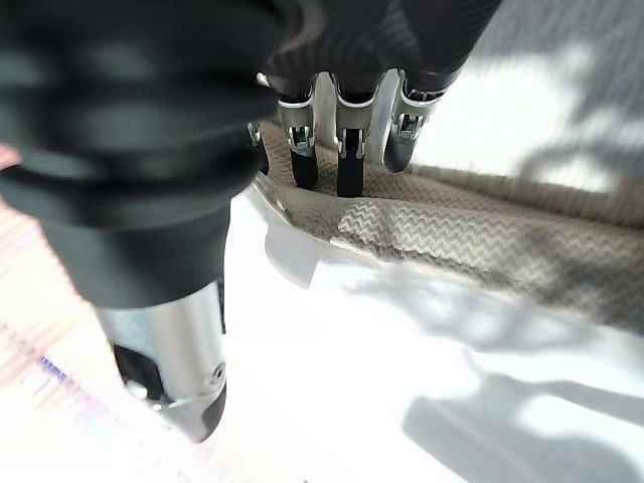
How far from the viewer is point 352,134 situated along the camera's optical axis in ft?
0.455

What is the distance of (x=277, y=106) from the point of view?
6.4cm

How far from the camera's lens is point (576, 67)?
0.108 m

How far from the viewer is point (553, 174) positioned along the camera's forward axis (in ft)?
0.398

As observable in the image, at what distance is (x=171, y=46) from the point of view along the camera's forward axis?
0.042m

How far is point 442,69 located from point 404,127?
0.140 feet

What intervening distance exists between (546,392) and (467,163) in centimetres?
10.8

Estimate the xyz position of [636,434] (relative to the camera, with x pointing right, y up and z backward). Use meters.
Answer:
(0.135, -0.073, -0.128)

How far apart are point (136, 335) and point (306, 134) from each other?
0.370 feet

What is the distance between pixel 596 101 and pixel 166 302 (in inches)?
5.88

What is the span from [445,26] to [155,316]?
83 mm

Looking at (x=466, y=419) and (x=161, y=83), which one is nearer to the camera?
(x=161, y=83)

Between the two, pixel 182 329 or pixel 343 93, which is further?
pixel 343 93

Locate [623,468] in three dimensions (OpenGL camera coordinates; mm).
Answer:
(133, -89, -130)

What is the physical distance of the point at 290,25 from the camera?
55 millimetres

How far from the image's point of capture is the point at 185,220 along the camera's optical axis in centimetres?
5.7

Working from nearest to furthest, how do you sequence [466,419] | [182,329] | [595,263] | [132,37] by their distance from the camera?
[132,37] < [182,329] < [595,263] < [466,419]

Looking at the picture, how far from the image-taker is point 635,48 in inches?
3.81

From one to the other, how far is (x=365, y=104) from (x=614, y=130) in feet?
0.285

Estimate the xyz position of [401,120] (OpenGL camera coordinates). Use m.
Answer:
(0.038, 0.054, -0.126)

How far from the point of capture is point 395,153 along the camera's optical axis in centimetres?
13.8

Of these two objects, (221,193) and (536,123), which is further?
(536,123)

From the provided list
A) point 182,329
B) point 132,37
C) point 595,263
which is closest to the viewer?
point 132,37
